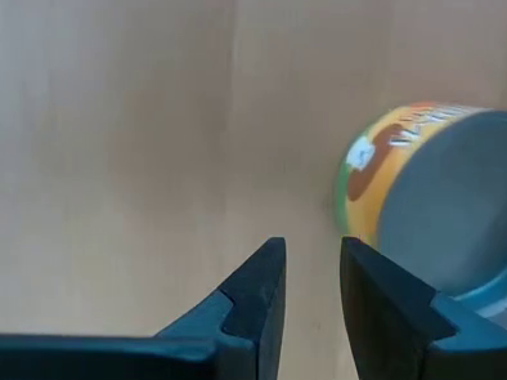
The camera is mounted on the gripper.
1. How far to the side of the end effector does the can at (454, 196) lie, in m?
Right by 0.047 m
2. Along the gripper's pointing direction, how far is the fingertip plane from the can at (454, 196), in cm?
2.5 cm
